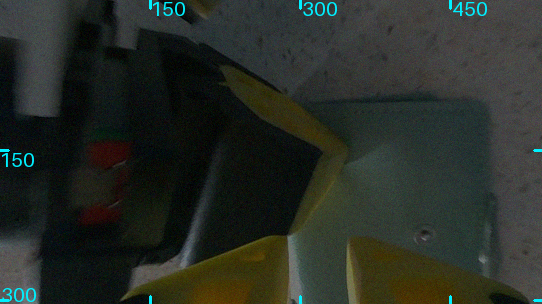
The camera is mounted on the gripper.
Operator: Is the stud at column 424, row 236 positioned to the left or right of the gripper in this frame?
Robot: right
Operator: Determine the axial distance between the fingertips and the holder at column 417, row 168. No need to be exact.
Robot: 0.06 m
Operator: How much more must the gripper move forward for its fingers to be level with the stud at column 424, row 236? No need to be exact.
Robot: 0.05 m
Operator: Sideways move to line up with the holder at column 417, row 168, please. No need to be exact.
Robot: right 0.04 m
